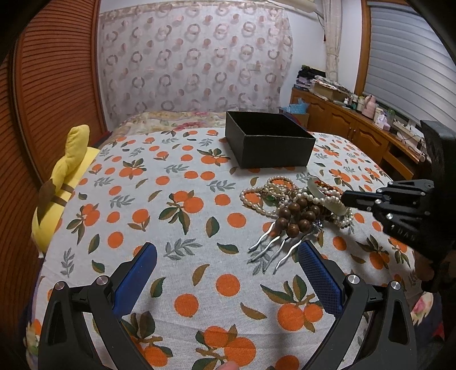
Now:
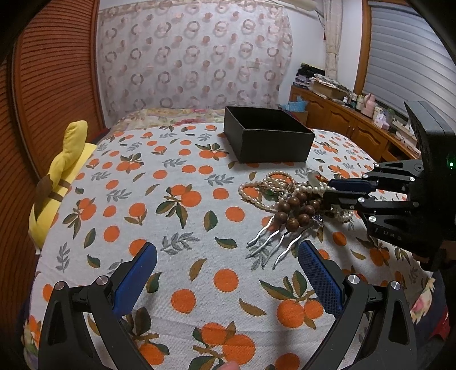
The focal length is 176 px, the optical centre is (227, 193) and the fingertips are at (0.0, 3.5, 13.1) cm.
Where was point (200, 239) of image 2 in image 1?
[202, 245]
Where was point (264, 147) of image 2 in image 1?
[265, 153]
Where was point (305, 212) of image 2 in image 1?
[305, 218]
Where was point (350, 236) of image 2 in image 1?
[350, 241]
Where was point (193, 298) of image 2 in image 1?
[196, 302]
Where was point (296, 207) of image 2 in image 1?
[296, 213]
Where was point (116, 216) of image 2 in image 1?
[120, 222]
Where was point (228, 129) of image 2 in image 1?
[230, 134]
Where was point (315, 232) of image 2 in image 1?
[316, 237]
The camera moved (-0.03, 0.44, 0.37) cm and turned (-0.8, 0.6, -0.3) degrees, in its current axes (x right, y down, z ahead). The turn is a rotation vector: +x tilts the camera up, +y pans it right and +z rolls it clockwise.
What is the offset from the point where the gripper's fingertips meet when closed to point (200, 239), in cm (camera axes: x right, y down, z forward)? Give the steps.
Same point in image 1: (202, 245)
Lens distortion: small
With the camera's turn undone = (202, 245) rotated by (0.8, -0.6, 0.3) degrees = (200, 242)
Parallax in y = 242 - 239 = 3 px, too small to triangulate
Depth ~ 16.5 cm
Right of the camera ~ -2.7 cm
Down from the camera ~ 4.5 cm
From the fingertips = (right, down, depth) - fingertips = (-2.7, 4.5, 16.5) - (0.0, 3.5, 13.1) = (-2.7, 1.0, 3.4) cm
If I closed now, would that point be between the fingertips? no
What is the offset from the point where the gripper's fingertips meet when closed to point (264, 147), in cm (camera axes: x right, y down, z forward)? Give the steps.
Same point in image 1: (265, 153)
Lens distortion: small
With the camera's turn undone = (265, 153) rotated by (0.8, -0.6, 0.3) degrees = (263, 151)
Parallax in y = 151 - 147 = 4 px, too small to triangulate
Depth ~ 25.3 cm
Right of the camera ~ 5.5 cm
Down from the camera ~ -6.9 cm
From the fingertips = (right, down, depth) - fingertips = (5.5, -6.9, 25.3) - (0.0, 3.5, 13.1) = (5.5, -10.4, 12.2) cm
If I closed now, would that point be between the fingertips? no
